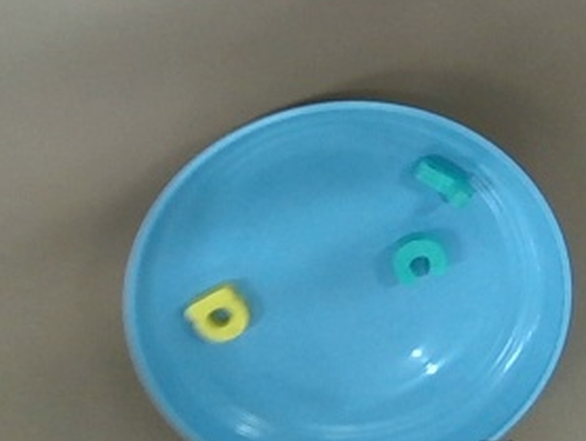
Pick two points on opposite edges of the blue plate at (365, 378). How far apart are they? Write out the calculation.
Physical size ≈ 19.8 cm
Edges: (125, 297), (570, 297)
Size in pixels = 570 - 125 = 445 px
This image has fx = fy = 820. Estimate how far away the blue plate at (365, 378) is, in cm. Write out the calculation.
Distance from the camera = focal length · physical size / size in pixels = 820 · 19.8 / 445 = 36.5 cm
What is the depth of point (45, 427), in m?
0.408
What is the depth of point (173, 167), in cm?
36.5
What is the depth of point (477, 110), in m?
0.359
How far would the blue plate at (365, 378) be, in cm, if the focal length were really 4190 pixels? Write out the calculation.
Distance from the camera = focal length · physical size / size in pixels = 4190 · 19.8 / 445 = 186.4 cm
